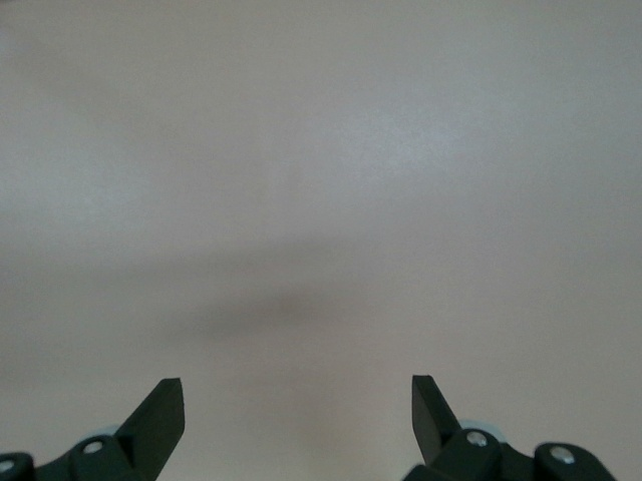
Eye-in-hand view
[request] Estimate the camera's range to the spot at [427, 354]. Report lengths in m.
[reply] 0.619 m
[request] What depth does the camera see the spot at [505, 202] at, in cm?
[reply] 57.7 cm
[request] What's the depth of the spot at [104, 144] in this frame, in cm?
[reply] 60.6 cm
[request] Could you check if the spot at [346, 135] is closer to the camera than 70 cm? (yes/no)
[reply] yes
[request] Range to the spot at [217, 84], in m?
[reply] 0.581 m
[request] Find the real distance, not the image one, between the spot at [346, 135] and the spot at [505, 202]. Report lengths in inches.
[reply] 10.1 in
